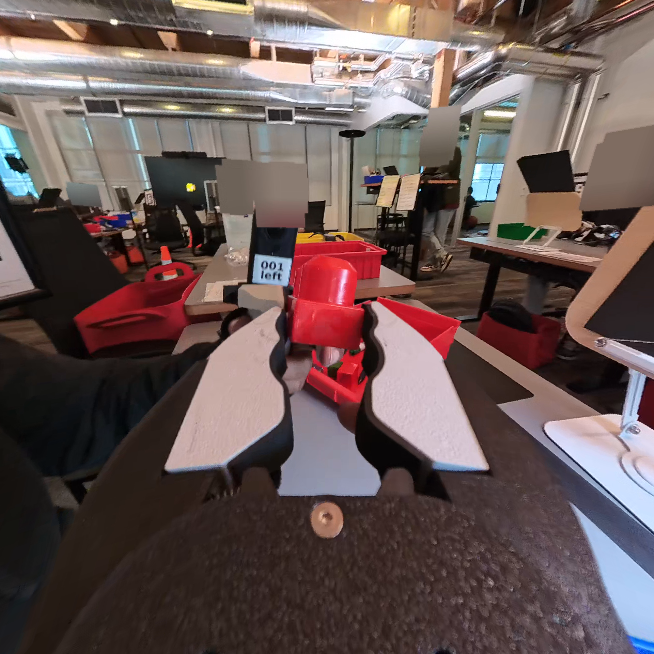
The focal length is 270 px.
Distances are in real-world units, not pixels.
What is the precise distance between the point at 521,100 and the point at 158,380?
19.157 ft

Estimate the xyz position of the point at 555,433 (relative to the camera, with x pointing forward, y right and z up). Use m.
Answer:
(0.420, 0.349, -0.163)

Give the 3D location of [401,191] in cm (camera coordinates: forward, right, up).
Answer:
(278.8, 76.0, 137.9)

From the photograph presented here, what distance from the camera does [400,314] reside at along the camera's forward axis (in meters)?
0.66

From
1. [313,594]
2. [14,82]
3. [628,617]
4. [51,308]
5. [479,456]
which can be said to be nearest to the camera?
[313,594]

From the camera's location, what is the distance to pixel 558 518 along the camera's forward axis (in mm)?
53

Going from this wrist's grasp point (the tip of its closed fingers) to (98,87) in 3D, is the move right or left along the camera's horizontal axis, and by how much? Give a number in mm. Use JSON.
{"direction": "left", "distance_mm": 3567}

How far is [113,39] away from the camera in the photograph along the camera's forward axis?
12.850ft

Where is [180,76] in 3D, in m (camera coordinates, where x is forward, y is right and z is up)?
(4.305, -2.295, 3.936)

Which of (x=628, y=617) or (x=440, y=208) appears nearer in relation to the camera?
(x=628, y=617)

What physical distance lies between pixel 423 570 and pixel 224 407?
0.06 m

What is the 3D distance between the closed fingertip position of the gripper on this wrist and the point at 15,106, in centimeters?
794.5

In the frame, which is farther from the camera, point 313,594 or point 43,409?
point 43,409

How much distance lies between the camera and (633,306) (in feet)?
1.13

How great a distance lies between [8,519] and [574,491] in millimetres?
606

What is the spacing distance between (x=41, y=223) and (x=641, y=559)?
1484 mm

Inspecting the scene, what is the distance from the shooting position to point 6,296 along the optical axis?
1.797 feet

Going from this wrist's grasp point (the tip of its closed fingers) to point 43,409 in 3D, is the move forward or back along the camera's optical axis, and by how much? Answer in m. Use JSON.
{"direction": "forward", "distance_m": 0.181}

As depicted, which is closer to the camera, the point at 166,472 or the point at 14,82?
the point at 166,472

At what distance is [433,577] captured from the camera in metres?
0.04

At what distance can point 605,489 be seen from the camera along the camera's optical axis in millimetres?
344

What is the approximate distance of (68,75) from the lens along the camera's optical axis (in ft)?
13.32

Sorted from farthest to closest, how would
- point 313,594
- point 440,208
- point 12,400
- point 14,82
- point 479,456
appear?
point 14,82, point 440,208, point 12,400, point 479,456, point 313,594

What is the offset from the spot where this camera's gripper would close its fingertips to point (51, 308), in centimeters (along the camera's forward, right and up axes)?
(63.1, -77.8, 4.5)

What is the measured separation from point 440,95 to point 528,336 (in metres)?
3.88

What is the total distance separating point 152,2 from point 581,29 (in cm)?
484.5

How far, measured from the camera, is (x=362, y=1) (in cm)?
281.9
